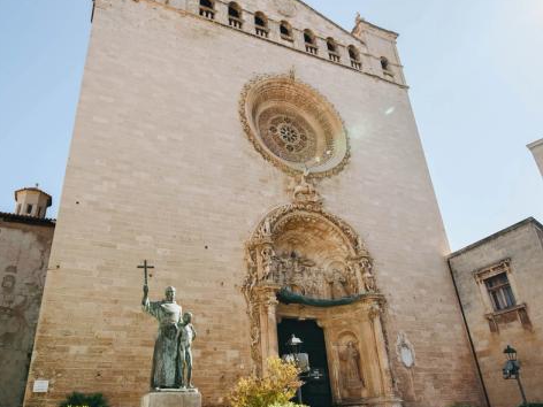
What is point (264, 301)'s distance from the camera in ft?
35.8

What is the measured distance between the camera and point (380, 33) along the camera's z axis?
21.4 meters

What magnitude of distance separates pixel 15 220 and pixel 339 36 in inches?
611

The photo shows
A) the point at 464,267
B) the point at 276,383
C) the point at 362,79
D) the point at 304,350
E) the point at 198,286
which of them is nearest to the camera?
the point at 276,383

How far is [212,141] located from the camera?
12876mm

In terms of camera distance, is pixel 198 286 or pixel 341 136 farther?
pixel 341 136

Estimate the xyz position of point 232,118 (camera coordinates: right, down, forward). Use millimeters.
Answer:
(-1277, -2749, 13792)

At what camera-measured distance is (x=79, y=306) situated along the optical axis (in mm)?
8821

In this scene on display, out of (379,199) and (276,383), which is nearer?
(276,383)

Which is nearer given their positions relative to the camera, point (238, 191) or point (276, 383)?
point (276, 383)

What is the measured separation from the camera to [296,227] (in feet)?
43.9

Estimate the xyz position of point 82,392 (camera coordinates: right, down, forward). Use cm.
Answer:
(-379, 379, 814)

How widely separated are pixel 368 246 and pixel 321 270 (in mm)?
1770

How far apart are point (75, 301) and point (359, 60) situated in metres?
16.2

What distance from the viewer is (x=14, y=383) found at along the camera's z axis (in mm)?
11208

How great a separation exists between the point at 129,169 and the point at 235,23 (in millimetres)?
8756

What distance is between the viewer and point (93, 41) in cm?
1252

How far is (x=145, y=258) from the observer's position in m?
9.97

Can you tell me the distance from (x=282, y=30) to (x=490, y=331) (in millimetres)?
13766

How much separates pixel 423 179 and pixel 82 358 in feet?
45.4

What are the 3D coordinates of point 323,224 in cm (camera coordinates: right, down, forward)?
(163, 68, 1355)

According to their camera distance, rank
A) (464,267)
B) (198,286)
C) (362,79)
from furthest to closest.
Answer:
(362,79), (464,267), (198,286)

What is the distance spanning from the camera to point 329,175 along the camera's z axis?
14.7 meters
